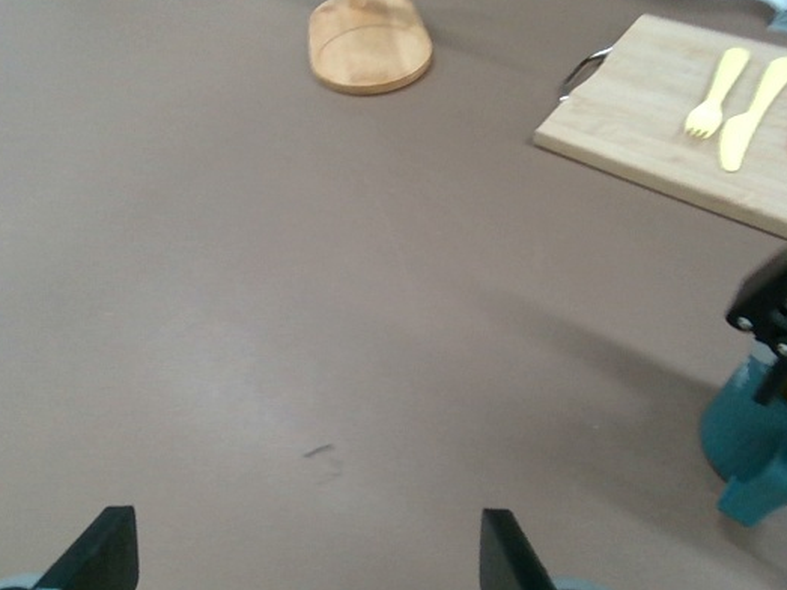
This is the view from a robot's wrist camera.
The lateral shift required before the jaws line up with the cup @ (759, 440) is 23.3 centimeters to the right.
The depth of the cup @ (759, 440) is 31.1 centimeters.
